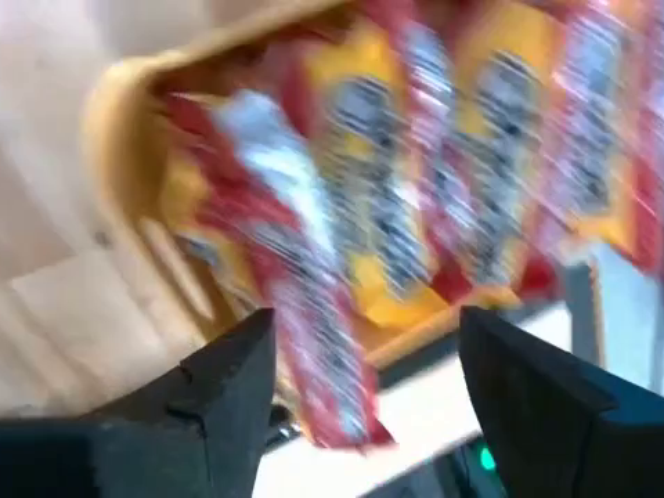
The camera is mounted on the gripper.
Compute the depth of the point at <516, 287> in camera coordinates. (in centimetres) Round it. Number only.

18

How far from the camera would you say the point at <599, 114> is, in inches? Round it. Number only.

6

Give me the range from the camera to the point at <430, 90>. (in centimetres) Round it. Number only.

14

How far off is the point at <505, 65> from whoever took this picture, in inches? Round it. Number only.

5

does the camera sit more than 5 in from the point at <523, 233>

Yep

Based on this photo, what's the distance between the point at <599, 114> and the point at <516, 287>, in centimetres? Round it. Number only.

7

